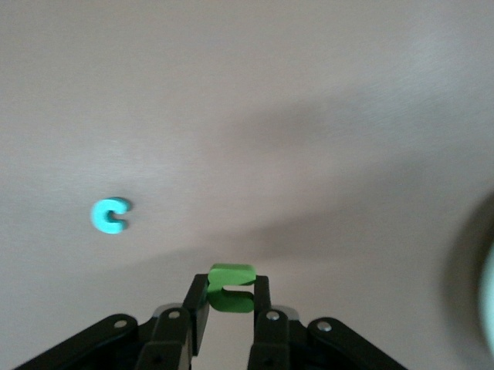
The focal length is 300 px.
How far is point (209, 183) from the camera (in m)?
0.211
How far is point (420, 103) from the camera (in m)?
0.205
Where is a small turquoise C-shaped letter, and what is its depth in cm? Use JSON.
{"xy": [110, 215], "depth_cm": 21.0}
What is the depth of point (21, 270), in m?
0.218
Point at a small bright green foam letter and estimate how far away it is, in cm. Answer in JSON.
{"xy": [231, 301], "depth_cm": 14.8}
